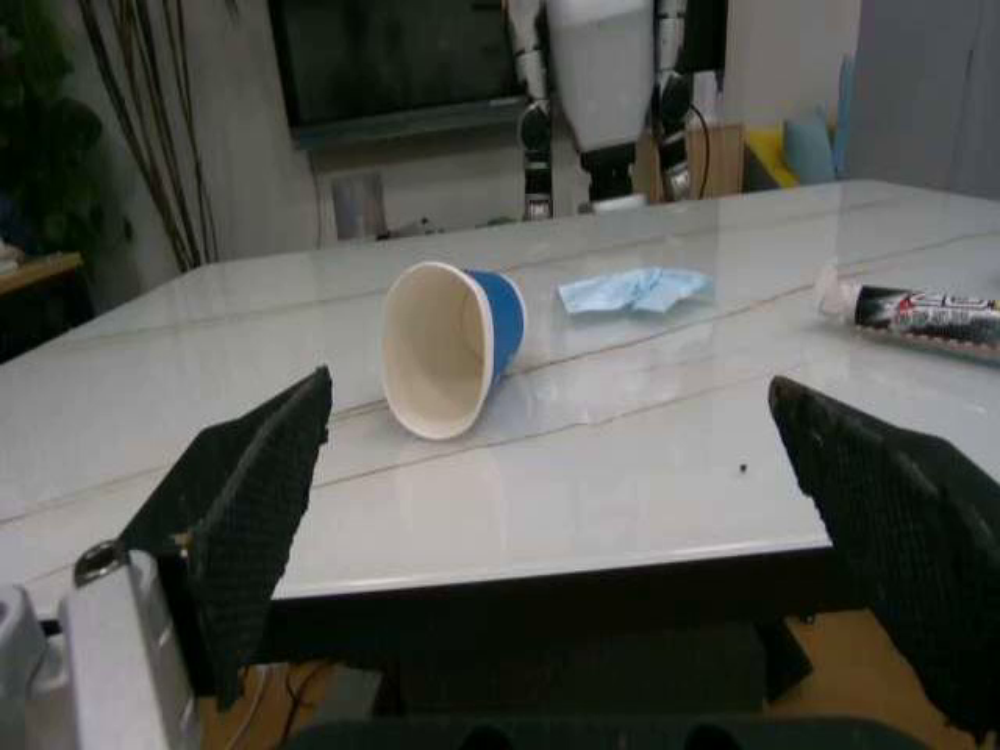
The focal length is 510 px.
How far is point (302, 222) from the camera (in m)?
2.508
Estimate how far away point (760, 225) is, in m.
0.719
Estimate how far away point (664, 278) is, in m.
0.502
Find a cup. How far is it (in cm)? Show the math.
Position in the image: (453, 335)
Endpoints: (383, 341), (509, 364)
Size in pixels = sqrt((509 - 383)^2 + (364 - 341)^2) = 128 px
Actual size ≈ 9.0 cm
Depth = focal length * actual size / size in pixels = 510 * 9.0 / 128 = 35.9 cm
